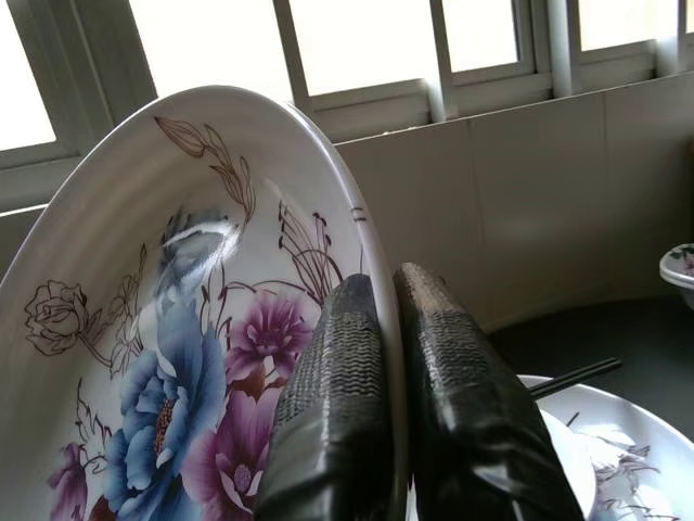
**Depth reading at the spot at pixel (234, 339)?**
140 millimetres

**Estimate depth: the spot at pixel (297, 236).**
130 millimetres

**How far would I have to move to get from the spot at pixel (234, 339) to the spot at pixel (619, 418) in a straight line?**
282 millimetres

